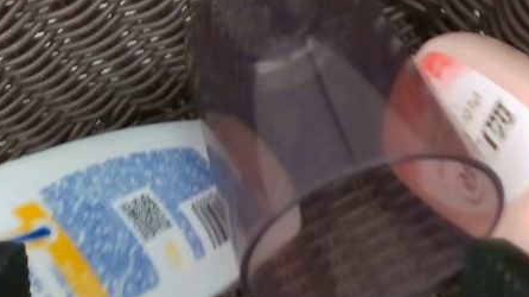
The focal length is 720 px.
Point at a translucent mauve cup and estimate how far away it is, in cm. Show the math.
Location: (316, 105)
Edges: (225, 201), (416, 70)
Apparent size = sqrt((416 - 225)^2 + (201 - 70)^2) = 232 px
Actual size ≈ 6.5 cm
Distance from the camera = focal length * actual size / apparent size = 720 * 6.5 / 232 = 20.2 cm
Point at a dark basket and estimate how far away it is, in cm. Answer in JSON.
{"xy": [38, 43], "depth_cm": 22.4}
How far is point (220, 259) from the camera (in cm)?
20.3
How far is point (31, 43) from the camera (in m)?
0.22
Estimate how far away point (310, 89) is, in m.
0.19
